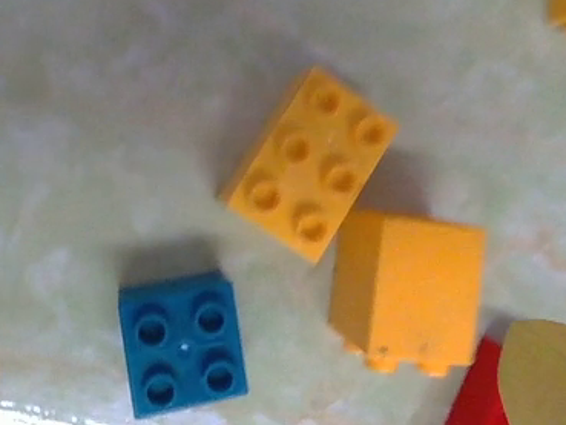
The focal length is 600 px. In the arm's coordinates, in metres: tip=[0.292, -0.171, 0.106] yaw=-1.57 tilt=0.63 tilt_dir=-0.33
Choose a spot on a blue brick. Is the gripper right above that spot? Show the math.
Blue brick: pixel (180, 324)
Where the gripper would land: (178, 245)
Offset right in the image: about 0.000 m
Offset up in the image: about -0.020 m
Image right, in the arm's axes = (cos(yaw), sin(yaw)) = (cos(-1.57), sin(-1.57)) = (0.001, -1.000)
Image up, in the arm's axes = (-sin(yaw), cos(yaw)) = (1.000, 0.001)
Move = offset right * image right + offset up * image up = 0.000 * (0.001, -1.000) + (-0.020) * (1.000, 0.001) = (-0.020, 0.000) m
Goal = tip + move = (0.292, -0.171) + (-0.020, 0.000) = (0.272, -0.171) m
Length of the move = sqrt((-0.020)^2 + 0.000^2) = 0.02000 m
Lined up (within 0.02 m)? 0.02000 >= 0.02, so no
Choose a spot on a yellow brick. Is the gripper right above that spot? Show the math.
Yellow brick: pixel (295, 186)
Where the gripper would land: (178, 245)
Offset right in the image: about 0.031 m
Offset up in the image: about 0.018 m
Image right, in the arm's axes = (cos(yaw), sin(yaw)) = (cos(-1.57), sin(-1.57)) = (0.001, -1.000)
Image up, in the arm's axes = (-sin(yaw), cos(yaw)) = (1.000, 0.001)
Move = offset right * image right + offset up * image up = 0.031 * (0.001, -1.000) + 0.018 * (1.000, 0.001) = (0.018, -0.031) m
Goal = tip + move = (0.292, -0.171) + (0.018, -0.031) = (0.310, -0.202) m
Length of the move = sqrt(0.018^2 + (-0.031)^2) = 0.036 m
Lined up (within 0.02 m)? 0.036 >= 0.02, so no
